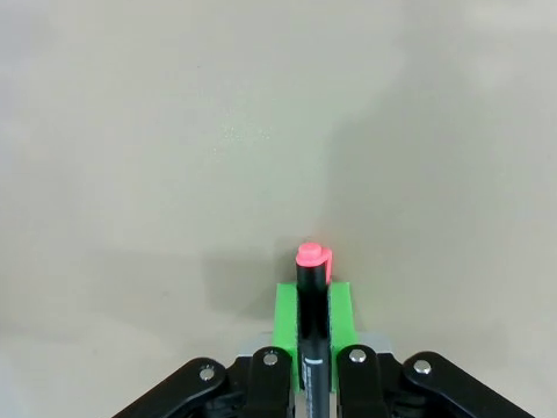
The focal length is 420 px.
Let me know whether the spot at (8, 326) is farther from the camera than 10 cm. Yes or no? yes
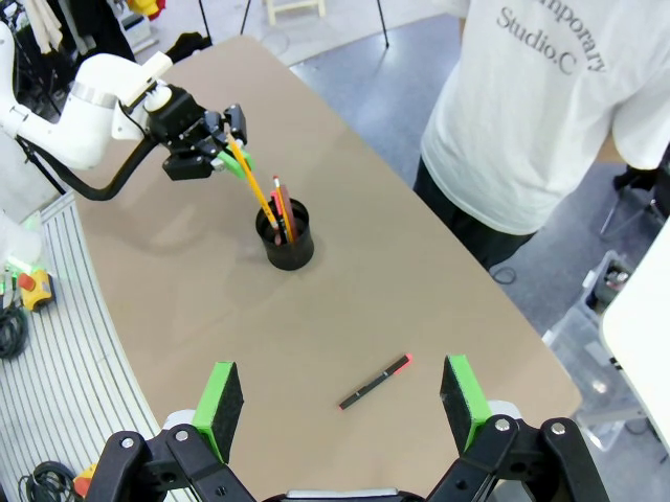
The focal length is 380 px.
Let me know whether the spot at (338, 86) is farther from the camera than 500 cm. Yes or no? no
